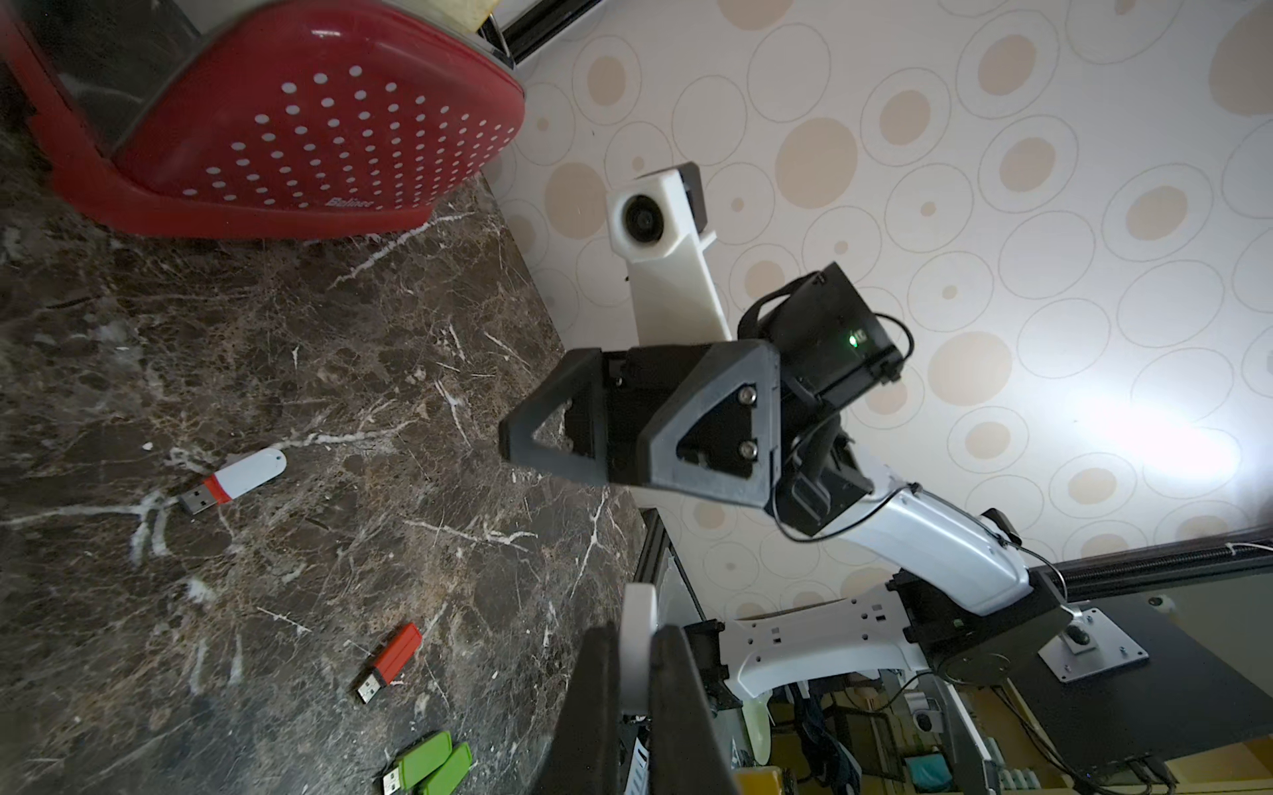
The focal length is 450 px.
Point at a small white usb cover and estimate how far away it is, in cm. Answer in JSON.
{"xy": [637, 636], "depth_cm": 9.0}
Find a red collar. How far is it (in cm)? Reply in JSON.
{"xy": [222, 488], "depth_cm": 25.4}
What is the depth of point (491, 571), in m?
0.427
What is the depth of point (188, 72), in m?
0.202
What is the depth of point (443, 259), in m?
0.509
